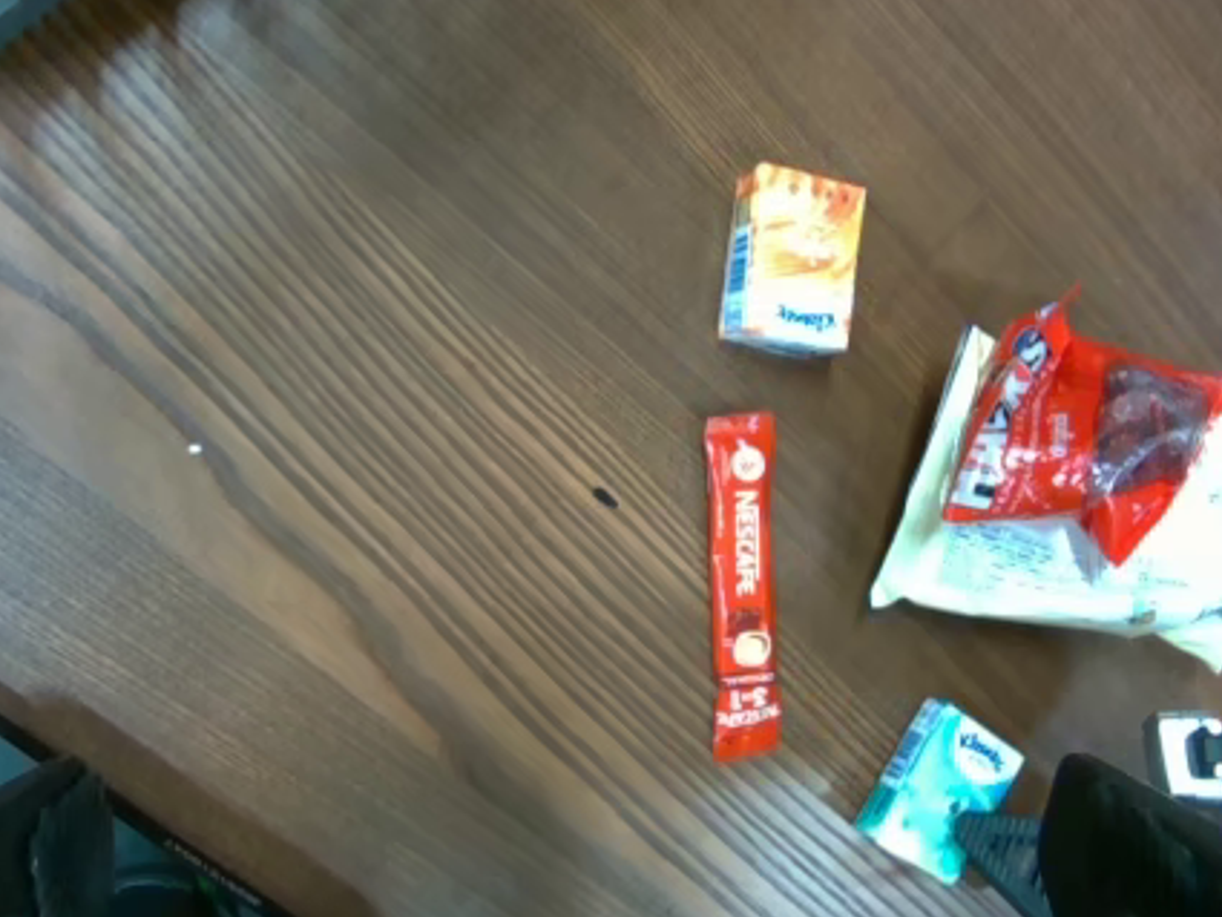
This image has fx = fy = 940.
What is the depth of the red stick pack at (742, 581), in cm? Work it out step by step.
Real span ~ 15.7 cm
Endpoints: (739, 415), (746, 757)
Span in pixels = sqrt((746 - 739)**2 + (757 - 415)**2) = 342 px
Distance from the camera = focal length * real span / span in pixels = 940 * 15.7 / 342 = 43.2 cm
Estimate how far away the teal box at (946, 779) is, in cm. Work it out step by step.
Real span ~ 7.4 cm
Endpoints: (901, 859), (979, 724)
Span in pixels = sqrt((979 - 901)**2 + (859 - 724)**2) = 156 px
Distance from the camera = focal length * real span / span in pixels = 940 * 7.4 / 156 = 44.6 cm
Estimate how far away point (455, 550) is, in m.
0.389
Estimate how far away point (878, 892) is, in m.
0.458
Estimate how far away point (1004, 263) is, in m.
0.463
